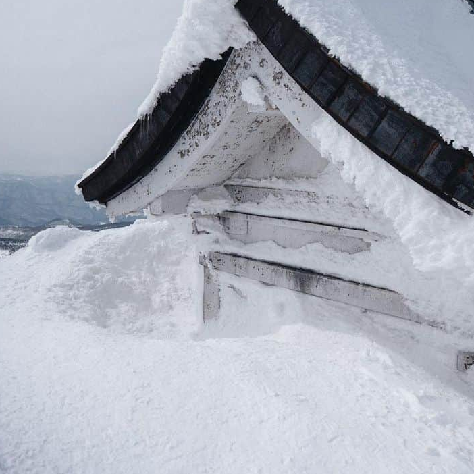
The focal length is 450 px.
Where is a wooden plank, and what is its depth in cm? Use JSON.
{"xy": [312, 283], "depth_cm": 379.7}
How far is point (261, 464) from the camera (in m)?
2.285
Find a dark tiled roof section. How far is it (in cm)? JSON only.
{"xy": [153, 134], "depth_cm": 377.5}
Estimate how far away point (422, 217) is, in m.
2.431
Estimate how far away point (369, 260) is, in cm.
349.0
